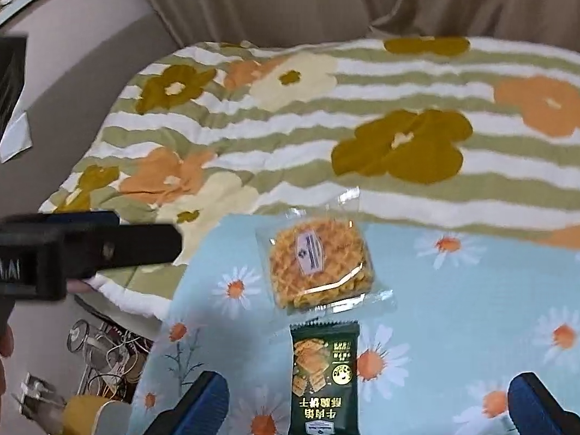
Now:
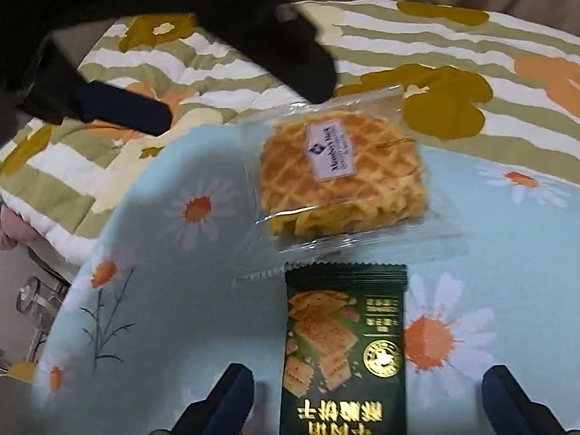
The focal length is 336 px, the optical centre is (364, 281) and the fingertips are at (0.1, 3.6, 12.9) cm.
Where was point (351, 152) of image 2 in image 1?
[321, 254]
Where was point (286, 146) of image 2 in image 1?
[284, 251]
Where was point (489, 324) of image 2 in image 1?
[406, 352]
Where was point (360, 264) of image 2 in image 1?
[331, 323]
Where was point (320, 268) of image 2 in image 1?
[309, 327]
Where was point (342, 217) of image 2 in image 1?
[318, 297]
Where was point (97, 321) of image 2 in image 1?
[178, 362]
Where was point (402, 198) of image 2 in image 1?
[352, 282]
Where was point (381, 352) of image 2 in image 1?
[341, 371]
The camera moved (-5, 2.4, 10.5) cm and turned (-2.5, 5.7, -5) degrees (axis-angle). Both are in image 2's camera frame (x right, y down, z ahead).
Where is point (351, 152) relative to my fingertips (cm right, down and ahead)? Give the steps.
Match in image 1: (321, 254)
Lens distortion: too large to triangulate
Estimated depth ≈ 14.7 cm
Right of the camera ≈ -0.6 cm
Down from the camera ≈ -5.9 cm
Offset = (right, down, depth) - fingertips = (-0.6, -5.9, 14.7) - (0.1, 3.6, 12.9) = (-0.7, -9.5, 1.8) cm
Between the fingers? no
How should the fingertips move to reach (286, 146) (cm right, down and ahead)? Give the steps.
Match in image 1: (284, 251)
Lens distortion: too large to triangulate
Estimated depth ≈ 14.9 cm
Right of the camera ≈ -3.8 cm
Down from the camera ≈ -6.5 cm
Offset = (right, down, depth) - fingertips = (-3.8, -6.5, 14.9) - (0.1, 3.6, 12.9) = (-3.9, -10.1, 2.0) cm
Between the fingers? no
